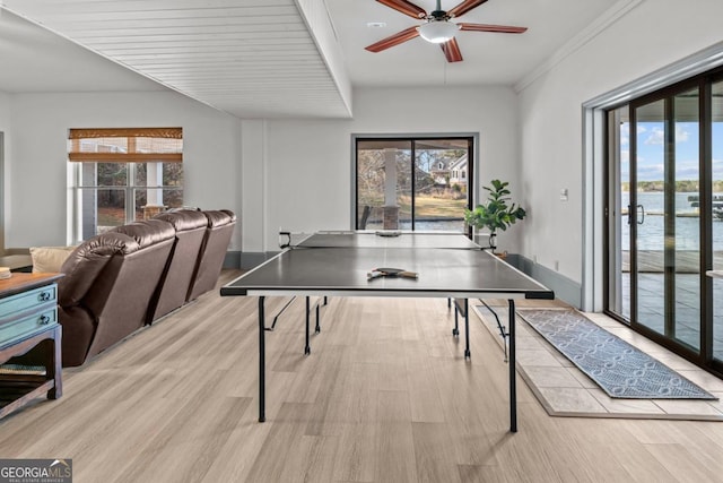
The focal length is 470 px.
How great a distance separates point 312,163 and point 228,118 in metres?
1.46

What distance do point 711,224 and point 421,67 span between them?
3830mm

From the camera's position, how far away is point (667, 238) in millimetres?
3512

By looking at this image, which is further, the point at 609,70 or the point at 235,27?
the point at 609,70

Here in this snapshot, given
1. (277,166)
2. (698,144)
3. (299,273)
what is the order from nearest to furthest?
(299,273)
(698,144)
(277,166)

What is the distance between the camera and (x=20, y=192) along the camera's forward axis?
7402mm

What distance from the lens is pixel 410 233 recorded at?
4730 mm

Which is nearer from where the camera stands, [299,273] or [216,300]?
[299,273]

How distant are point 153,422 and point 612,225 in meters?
4.11

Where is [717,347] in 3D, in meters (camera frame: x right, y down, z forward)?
(2.26, 0.67, 2.99)

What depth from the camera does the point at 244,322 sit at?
4.14 metres

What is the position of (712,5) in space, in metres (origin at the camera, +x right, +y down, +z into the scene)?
(2.04, -1.38, 2.75)

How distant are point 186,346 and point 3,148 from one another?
614 cm

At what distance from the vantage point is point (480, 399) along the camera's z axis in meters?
2.54

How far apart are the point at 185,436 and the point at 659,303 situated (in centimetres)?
348

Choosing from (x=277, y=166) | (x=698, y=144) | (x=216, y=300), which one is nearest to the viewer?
(x=698, y=144)

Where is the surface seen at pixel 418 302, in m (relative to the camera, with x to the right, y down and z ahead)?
(0.60, 0.64, 4.93)

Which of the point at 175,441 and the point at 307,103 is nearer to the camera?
the point at 175,441

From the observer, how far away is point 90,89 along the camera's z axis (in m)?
7.16

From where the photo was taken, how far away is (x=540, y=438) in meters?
2.12

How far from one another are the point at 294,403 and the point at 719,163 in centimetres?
295

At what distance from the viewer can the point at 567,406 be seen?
2.44m

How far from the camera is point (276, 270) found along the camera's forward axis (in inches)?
92.5
